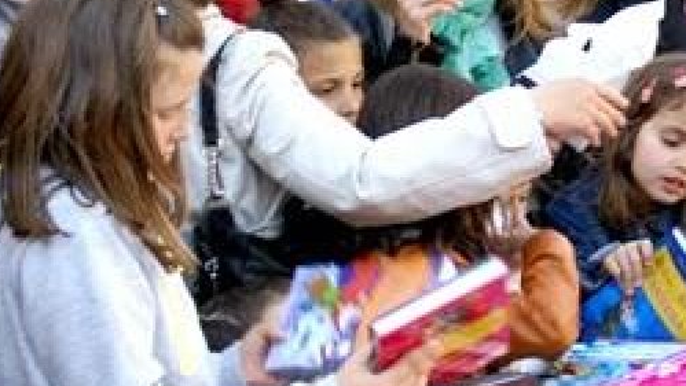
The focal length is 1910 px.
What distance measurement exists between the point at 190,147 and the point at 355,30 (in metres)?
0.73

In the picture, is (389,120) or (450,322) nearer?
(450,322)

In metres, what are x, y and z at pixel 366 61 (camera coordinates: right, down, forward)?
(0.05, -0.26, 3.74)

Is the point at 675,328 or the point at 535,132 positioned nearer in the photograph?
the point at 535,132

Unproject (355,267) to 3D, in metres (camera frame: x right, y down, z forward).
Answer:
(0.02, 0.11, 2.91)

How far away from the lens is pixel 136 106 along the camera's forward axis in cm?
250

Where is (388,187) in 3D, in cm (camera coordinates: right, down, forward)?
(7, -1, 281)

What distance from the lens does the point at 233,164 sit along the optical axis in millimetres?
3061

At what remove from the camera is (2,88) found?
2.56 m

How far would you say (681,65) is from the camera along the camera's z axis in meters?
3.76

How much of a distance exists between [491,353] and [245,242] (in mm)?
577

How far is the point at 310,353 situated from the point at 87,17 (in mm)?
565

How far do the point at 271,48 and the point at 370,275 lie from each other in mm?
421

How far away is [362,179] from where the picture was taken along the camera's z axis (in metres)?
2.83

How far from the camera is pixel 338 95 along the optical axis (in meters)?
3.46

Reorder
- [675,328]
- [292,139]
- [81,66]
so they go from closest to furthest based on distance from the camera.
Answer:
[81,66] → [292,139] → [675,328]

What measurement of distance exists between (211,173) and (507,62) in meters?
1.05

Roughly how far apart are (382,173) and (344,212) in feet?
0.35

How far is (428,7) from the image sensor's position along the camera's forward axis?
3626 millimetres

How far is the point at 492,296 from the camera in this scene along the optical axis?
253cm

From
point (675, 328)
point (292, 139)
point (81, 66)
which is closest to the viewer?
point (81, 66)

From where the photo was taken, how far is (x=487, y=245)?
3004 millimetres

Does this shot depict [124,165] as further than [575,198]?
No
